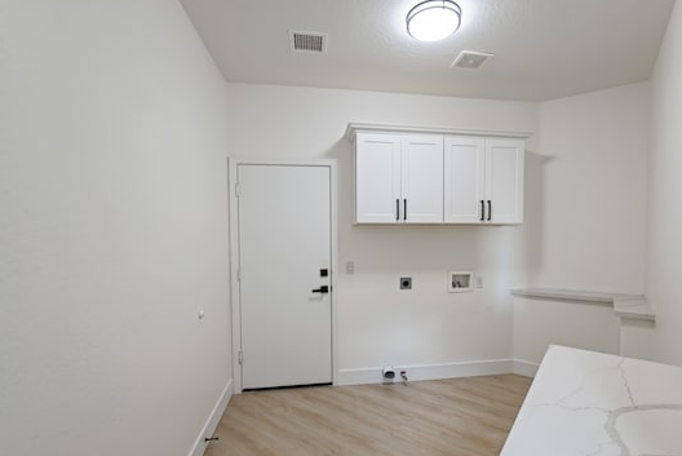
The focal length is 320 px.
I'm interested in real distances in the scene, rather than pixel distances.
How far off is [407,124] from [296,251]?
155 centimetres

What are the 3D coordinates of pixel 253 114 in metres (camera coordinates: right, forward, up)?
(-0.78, 3.00, 1.03)

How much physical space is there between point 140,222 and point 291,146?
1758 mm

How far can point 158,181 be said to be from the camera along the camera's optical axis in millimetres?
1682

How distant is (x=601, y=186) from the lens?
2920 millimetres

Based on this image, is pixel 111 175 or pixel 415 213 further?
pixel 415 213

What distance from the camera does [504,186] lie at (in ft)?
9.52

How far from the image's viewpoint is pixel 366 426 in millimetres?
2354

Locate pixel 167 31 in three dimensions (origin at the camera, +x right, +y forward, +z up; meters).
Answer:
(-0.92, 1.81, 1.05)

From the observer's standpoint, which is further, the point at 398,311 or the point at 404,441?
the point at 398,311

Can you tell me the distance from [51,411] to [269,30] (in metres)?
2.26

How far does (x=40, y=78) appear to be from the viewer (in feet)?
3.14

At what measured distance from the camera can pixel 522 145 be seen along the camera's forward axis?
9.53ft

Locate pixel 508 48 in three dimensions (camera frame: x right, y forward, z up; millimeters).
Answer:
(1242, 2331, 1319)

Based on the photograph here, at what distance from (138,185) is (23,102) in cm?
62

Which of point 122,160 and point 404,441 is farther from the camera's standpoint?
point 404,441

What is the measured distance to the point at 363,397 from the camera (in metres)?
2.79

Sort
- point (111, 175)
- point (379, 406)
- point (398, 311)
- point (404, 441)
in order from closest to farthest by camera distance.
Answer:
point (111, 175) → point (404, 441) → point (379, 406) → point (398, 311)

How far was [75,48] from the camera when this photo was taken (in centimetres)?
110

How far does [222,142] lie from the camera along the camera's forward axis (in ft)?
9.35

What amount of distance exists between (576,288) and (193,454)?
3.49 m

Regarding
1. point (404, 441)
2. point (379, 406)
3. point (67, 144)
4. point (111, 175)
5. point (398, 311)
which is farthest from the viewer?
point (398, 311)

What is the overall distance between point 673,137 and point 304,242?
2.79 metres
